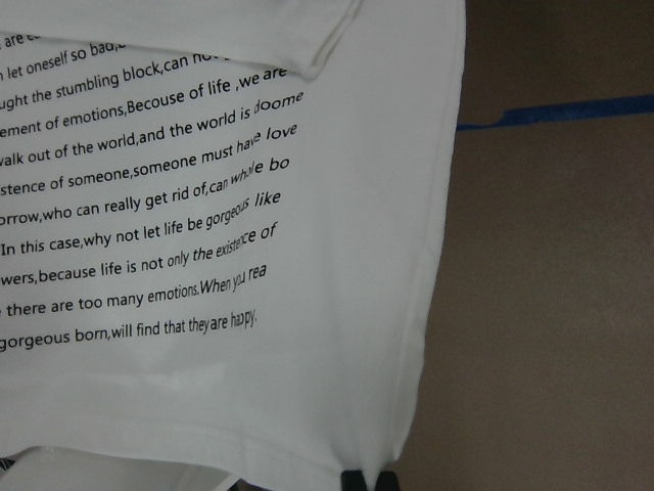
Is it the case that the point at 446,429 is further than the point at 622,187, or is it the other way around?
the point at 446,429

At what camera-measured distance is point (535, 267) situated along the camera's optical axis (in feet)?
1.03

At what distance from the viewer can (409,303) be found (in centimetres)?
19.4

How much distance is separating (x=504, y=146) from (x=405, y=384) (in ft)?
0.59

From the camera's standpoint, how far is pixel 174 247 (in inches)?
9.65

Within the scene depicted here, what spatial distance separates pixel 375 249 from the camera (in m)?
0.20

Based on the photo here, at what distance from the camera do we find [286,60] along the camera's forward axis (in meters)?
0.23

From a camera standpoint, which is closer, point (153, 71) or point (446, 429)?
point (153, 71)

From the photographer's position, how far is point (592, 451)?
1.081 ft

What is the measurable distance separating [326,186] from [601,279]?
20.4 centimetres

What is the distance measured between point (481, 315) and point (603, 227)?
0.10 meters

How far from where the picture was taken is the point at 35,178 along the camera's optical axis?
0.820ft

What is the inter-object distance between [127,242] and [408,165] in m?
0.15

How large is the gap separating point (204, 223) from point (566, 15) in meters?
0.23

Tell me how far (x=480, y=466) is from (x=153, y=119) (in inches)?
12.96

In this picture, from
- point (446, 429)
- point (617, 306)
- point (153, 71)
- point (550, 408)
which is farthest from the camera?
point (446, 429)

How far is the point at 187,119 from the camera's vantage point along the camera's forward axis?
0.799 feet

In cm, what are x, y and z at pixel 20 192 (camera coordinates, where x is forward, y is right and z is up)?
(25.1, -16.3, 2.7)

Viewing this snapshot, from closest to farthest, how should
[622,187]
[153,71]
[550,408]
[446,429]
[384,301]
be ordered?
1. [384,301]
2. [153,71]
3. [622,187]
4. [550,408]
5. [446,429]

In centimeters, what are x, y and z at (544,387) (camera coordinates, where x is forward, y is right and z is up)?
(33.0, 15.1, -10.0)

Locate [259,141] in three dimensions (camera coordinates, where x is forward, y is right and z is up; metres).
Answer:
(0.235, -0.034, 0.051)

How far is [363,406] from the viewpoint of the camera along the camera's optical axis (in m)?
0.19

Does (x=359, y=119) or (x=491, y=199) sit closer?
(x=359, y=119)
